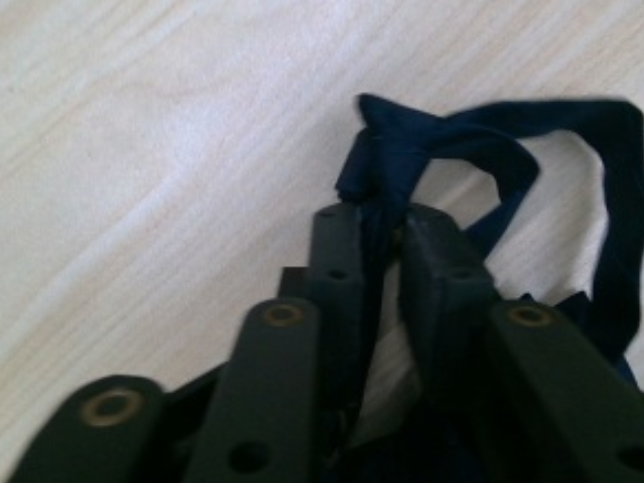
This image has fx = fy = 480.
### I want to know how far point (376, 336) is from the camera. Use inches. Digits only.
4.1

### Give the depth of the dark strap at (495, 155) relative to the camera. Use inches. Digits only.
3.7

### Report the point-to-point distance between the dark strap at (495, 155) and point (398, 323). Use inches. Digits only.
1.6

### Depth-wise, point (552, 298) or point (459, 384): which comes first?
point (459, 384)

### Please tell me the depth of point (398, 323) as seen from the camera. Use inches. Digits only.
4.0

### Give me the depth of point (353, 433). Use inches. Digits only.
4.2

